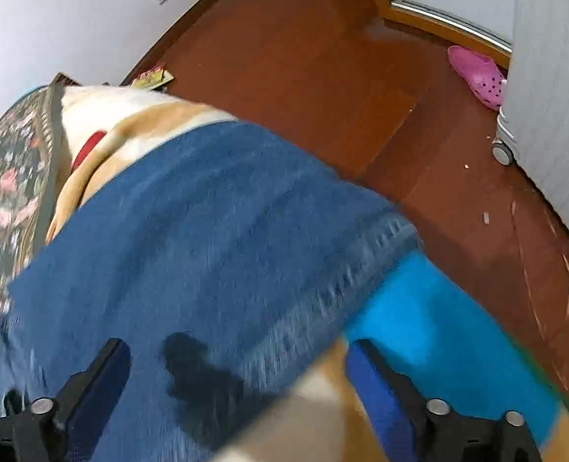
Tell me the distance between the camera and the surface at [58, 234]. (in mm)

165

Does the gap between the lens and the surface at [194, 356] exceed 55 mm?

Yes

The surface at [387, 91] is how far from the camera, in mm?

726

